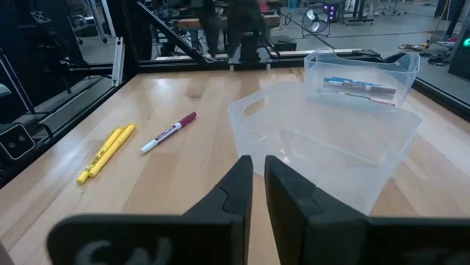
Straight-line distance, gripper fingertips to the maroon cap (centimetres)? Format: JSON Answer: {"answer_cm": 36.2}
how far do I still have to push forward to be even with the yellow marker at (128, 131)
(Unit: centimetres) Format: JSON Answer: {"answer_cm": 29.2}
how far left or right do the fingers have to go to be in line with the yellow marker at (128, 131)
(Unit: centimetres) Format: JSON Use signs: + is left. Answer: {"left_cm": 19.9}
